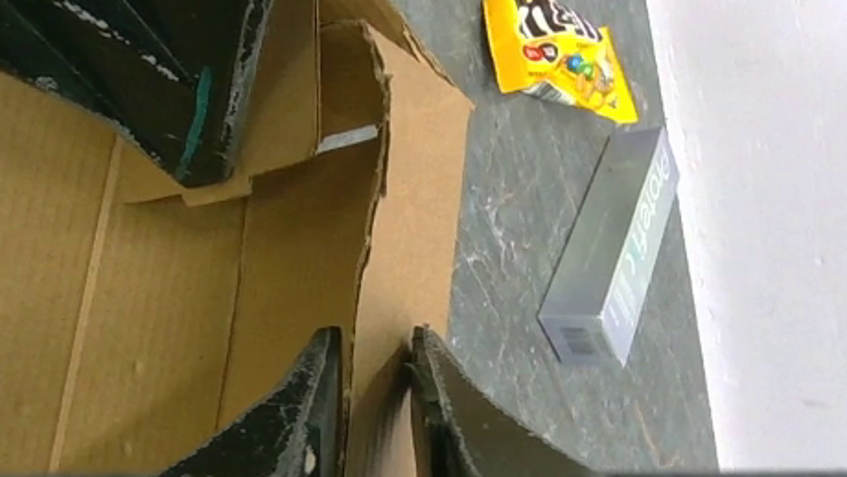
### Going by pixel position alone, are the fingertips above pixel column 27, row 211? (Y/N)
N.

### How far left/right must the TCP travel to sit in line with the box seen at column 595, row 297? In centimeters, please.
11.8 cm to the right.

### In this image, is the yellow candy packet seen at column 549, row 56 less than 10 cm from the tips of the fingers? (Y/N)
N.

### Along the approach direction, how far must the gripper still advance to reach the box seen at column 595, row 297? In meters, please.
~0.151 m.

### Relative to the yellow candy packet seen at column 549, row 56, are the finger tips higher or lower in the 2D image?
Lower.

